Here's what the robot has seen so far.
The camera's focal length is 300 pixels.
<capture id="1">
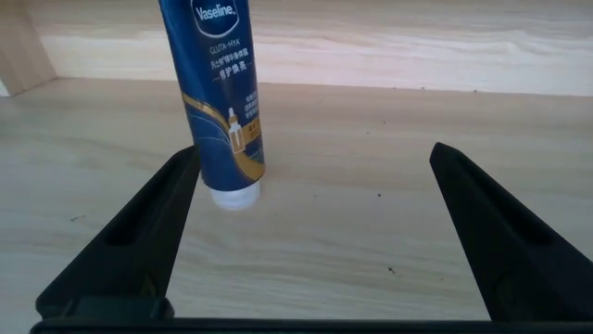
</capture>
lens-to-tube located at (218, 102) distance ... 9.3 inches
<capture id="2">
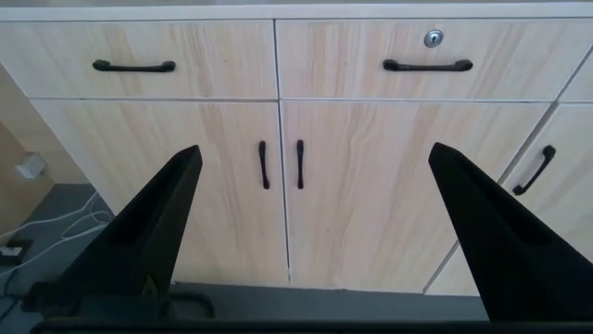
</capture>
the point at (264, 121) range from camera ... 22.9 inches
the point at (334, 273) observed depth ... 39.1 inches
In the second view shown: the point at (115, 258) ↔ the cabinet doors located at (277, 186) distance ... 25.1 inches
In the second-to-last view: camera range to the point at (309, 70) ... 22.3 inches
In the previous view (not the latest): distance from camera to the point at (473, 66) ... 20.5 inches
